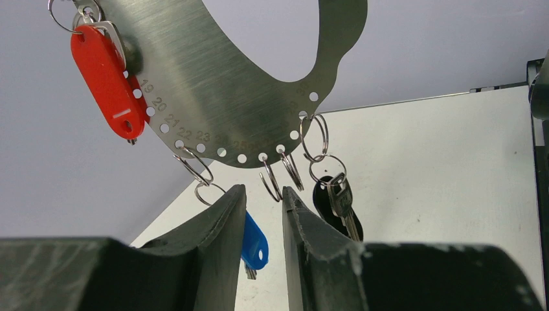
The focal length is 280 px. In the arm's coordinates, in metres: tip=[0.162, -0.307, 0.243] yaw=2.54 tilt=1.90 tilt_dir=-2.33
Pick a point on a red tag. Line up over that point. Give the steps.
Red tag: at (100, 64)
Spot straight below the gripper: (263, 190)
Gap right in the image ≈ -0.038 m
Gap up in the image ≈ 0.002 m
Image right, in the arm's axes = (cos(yaw), sin(yaw)) = (cos(2.54), sin(2.54)) = (-0.824, 0.566)
Image up, in the arm's axes = (-sin(yaw), cos(yaw)) = (-0.566, -0.824)
Move = gap right × image right + gap up × image up = -0.038 × (-0.824, 0.566) + 0.002 × (-0.566, -0.824) = (0.030, -0.023) m
Goal = tip + move = (0.162, -0.307) + (0.030, -0.023) = (0.192, -0.330) m
Length of the move = √(0.030² + (-0.023)²) = 0.038 m
Lined up before the move (within 0.02 m)? 0.038 ≥ 0.02, so no
